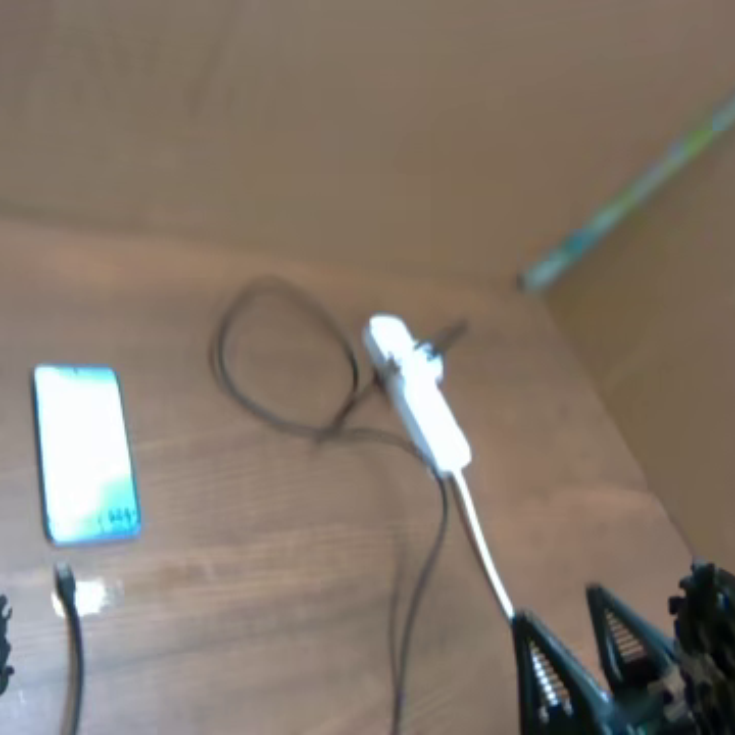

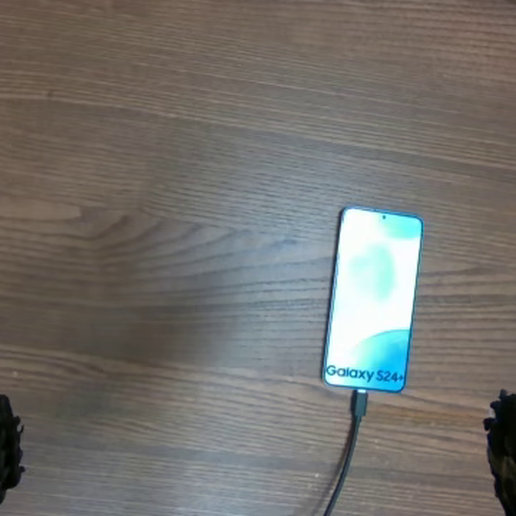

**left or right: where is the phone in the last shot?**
right

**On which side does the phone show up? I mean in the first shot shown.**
left

